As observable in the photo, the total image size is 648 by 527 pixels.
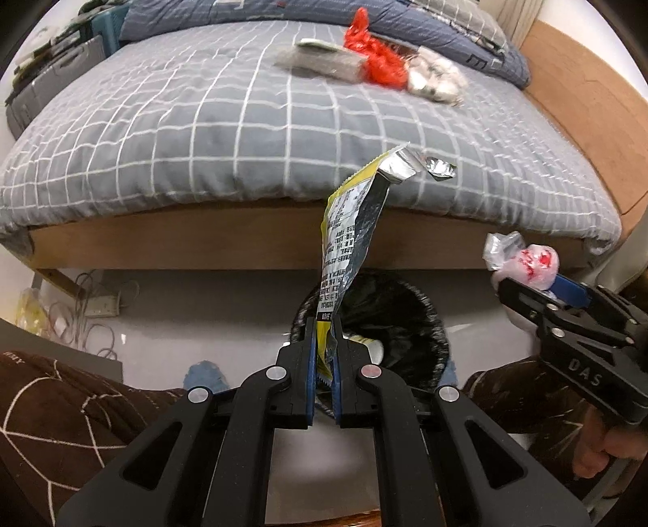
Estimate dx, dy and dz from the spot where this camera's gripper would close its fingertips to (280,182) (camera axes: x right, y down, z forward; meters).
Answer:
(-0.038, -0.114, 0.094)

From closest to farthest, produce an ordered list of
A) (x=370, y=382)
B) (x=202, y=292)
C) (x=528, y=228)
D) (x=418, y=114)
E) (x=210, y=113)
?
(x=370, y=382) → (x=210, y=113) → (x=418, y=114) → (x=528, y=228) → (x=202, y=292)

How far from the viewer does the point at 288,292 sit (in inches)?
27.30

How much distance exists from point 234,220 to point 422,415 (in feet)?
0.981

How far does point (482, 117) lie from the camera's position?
1.094ft

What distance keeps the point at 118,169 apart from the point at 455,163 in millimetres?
388

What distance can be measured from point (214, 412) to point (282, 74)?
37.9 centimetres

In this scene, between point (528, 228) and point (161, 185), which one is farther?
point (528, 228)

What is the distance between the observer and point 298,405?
0.066m

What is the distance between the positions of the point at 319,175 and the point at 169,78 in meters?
0.308

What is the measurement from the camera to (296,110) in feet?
0.736

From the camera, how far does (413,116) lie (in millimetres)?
246

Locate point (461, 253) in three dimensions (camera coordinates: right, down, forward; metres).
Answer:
(0.269, -0.025, 0.425)

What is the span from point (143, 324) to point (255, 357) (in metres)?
0.360

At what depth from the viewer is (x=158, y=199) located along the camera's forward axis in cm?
22.5

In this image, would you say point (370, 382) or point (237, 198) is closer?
point (370, 382)

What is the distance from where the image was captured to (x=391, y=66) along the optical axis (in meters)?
0.283

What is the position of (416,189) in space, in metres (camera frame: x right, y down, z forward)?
(0.105, -0.083, 0.250)

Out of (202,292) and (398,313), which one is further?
(202,292)

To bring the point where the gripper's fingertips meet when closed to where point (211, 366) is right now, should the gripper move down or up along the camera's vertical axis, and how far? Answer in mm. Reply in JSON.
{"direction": "down", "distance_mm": 213}

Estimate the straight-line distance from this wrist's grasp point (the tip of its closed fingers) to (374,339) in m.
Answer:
0.480

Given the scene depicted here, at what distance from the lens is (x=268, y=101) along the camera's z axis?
0.224 m

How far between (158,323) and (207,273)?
0.217 metres

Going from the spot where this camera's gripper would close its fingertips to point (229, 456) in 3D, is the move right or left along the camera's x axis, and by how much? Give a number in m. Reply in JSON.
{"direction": "left", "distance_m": 0.021}

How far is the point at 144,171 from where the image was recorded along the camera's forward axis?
20.2 centimetres

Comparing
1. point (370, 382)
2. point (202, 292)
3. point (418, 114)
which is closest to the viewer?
point (370, 382)

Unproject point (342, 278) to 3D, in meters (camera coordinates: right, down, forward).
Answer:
(0.009, 0.005, 0.104)
